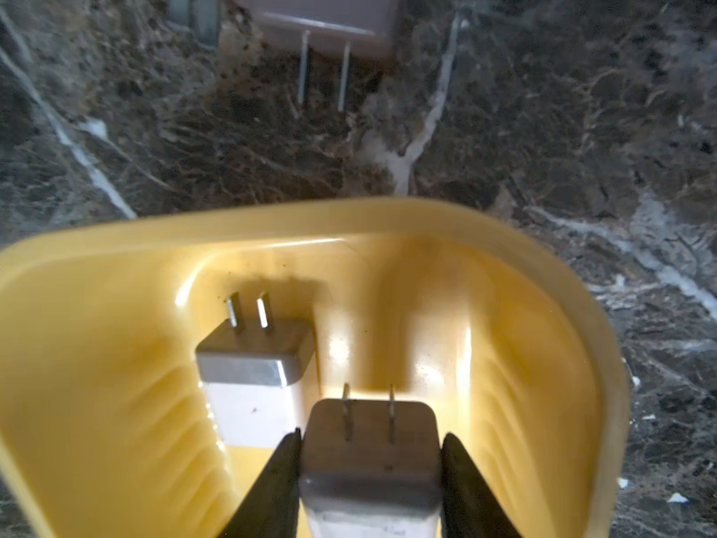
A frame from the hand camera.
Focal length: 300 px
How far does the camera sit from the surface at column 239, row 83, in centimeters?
11.4

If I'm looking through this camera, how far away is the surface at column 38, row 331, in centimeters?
9.0

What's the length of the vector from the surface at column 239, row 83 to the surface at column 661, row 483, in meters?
0.250

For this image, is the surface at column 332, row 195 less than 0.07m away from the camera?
No.

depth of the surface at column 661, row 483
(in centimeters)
13.9

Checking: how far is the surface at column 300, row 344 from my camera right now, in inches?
4.9

